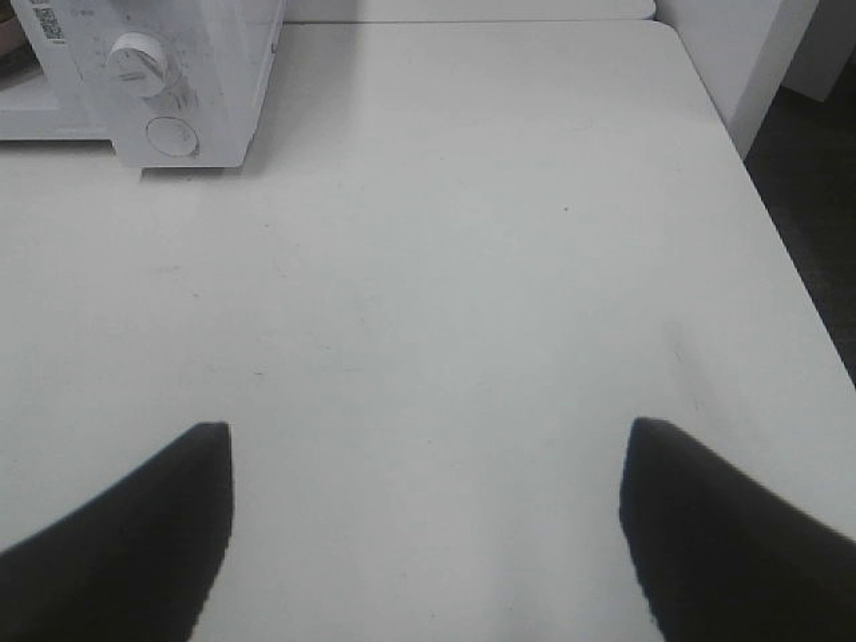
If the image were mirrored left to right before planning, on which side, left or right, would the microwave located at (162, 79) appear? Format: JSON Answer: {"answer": "right"}
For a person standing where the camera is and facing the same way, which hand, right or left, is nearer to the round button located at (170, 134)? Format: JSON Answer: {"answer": "left"}
